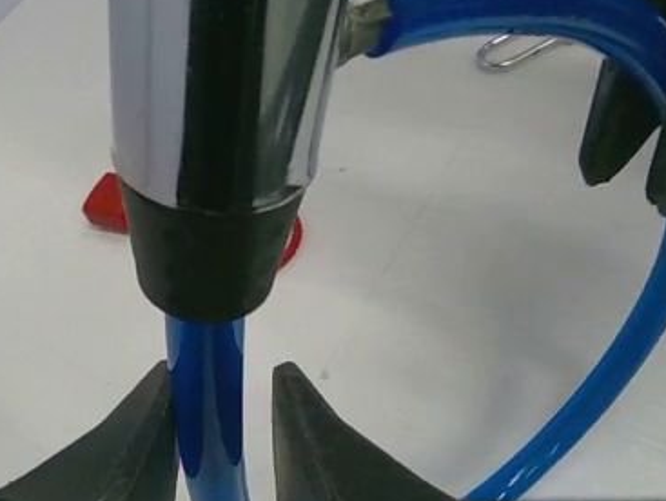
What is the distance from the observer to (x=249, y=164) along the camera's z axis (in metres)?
0.09

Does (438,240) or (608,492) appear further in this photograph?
(438,240)

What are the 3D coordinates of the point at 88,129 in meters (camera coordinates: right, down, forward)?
(-0.174, -0.086, 0.490)

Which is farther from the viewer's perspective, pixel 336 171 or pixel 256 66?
pixel 336 171

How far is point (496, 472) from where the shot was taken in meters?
0.28

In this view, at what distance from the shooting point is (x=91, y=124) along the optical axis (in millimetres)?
492

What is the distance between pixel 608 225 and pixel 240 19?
12.01 inches

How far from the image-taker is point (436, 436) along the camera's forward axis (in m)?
0.30

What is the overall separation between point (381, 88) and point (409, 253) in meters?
0.13

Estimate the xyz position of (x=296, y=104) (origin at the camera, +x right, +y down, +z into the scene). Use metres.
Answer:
(-0.004, -0.017, 0.084)

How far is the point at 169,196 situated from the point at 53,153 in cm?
43.8

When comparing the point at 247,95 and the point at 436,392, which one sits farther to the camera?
the point at 436,392

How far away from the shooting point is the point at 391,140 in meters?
0.41

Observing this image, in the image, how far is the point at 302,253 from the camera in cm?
37.9

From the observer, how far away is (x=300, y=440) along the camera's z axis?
0.10 meters

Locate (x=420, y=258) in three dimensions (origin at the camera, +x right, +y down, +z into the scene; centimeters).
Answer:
(4.2, 0.4, 36.0)

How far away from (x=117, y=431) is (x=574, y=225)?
0.959ft

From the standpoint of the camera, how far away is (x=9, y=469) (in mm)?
337

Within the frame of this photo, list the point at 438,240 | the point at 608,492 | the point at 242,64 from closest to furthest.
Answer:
the point at 242,64 → the point at 608,492 → the point at 438,240

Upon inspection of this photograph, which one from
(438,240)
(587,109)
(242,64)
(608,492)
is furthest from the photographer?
(587,109)

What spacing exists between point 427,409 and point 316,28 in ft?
0.83

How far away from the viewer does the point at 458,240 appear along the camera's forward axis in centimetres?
36.1

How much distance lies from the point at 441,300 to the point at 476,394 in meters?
0.05
